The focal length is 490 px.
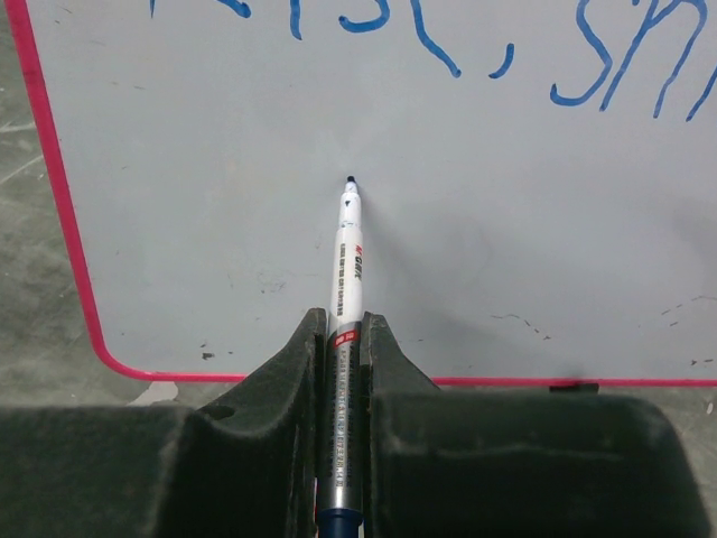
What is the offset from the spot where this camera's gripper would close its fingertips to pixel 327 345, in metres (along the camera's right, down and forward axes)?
(-0.006, 0.003, -0.017)

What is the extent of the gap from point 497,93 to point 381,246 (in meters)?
0.08

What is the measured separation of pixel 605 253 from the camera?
9.10 inches

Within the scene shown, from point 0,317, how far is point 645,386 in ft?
1.31

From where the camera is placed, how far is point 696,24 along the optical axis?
16.7cm

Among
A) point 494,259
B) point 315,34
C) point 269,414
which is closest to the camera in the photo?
point 269,414

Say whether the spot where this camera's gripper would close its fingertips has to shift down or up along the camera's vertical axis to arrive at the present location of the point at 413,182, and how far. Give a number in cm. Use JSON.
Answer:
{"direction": "up", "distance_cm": 5.3}

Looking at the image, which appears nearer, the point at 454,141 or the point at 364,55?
the point at 364,55

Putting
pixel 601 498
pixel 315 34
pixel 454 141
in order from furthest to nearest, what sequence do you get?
pixel 454 141, pixel 315 34, pixel 601 498

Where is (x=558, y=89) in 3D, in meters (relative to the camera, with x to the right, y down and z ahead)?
(0.074, -0.067, 0.178)

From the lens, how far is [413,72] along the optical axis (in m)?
0.17

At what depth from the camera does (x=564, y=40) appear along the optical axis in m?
0.17

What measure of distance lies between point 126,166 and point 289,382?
129 millimetres

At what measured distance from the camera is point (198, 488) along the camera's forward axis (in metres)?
0.04

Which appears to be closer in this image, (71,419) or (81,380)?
(71,419)

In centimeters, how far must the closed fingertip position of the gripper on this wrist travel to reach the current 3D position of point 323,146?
7.4

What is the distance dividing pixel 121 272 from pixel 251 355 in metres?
0.07

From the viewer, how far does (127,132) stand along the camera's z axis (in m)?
0.17

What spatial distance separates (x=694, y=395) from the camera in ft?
1.09

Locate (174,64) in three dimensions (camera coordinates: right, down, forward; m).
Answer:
(-0.061, -0.068, 0.162)

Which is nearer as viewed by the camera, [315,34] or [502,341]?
[315,34]

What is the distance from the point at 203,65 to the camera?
0.16 metres

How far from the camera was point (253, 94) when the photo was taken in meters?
0.17

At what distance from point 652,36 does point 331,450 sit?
17.6cm

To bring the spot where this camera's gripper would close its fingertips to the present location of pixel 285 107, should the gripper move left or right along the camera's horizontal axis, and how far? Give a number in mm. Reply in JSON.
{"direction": "left", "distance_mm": 24}

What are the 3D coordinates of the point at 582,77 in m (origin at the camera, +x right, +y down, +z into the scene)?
(0.083, -0.070, 0.176)

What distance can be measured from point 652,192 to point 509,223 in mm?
65
